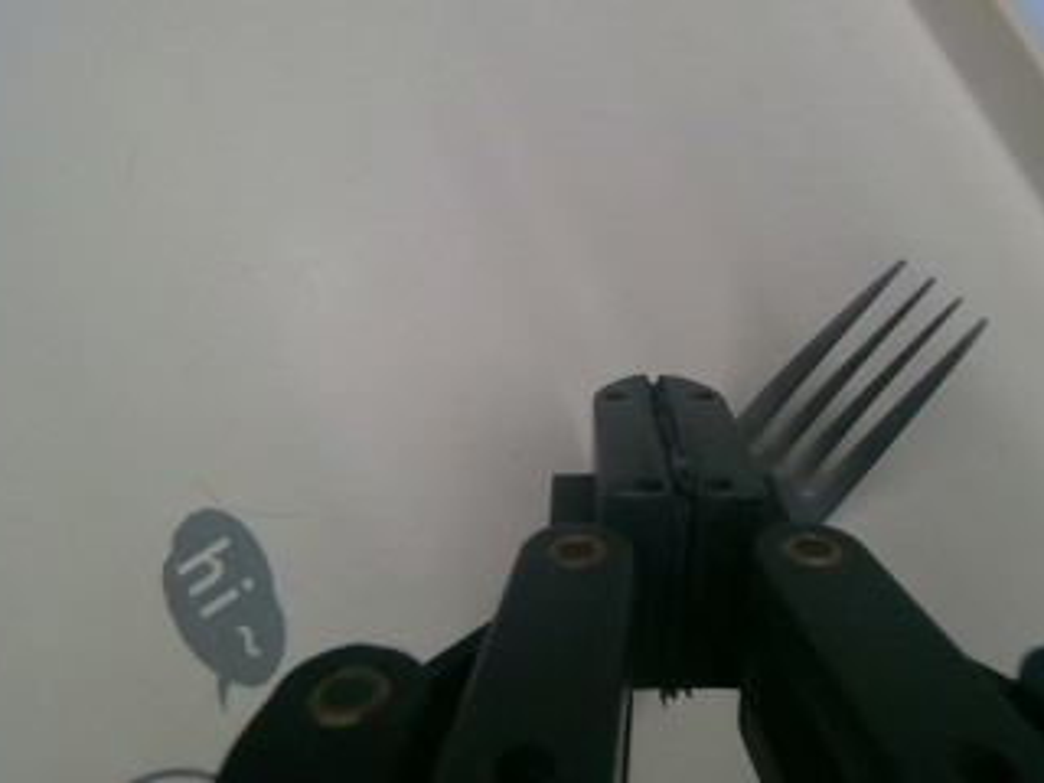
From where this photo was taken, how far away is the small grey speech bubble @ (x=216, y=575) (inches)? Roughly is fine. 5 inches from the camera.
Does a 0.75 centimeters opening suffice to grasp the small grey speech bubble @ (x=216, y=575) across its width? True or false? false
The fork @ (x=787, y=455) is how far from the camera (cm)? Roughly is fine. 12 centimeters, roughly.
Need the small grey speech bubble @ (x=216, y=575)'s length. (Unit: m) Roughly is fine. Around 0.03 meters long.
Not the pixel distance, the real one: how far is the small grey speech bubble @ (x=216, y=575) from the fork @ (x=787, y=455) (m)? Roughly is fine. The distance is about 0.10 meters.
